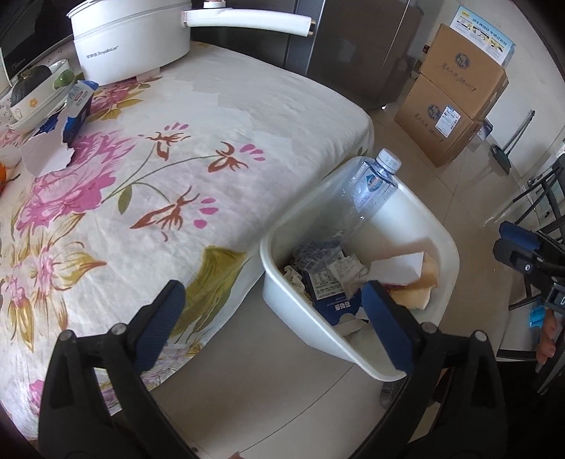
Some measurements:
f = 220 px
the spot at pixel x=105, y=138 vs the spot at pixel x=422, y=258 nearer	the spot at pixel x=105, y=138
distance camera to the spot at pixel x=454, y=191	28.0 inches
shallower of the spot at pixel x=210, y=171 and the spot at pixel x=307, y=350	the spot at pixel x=210, y=171
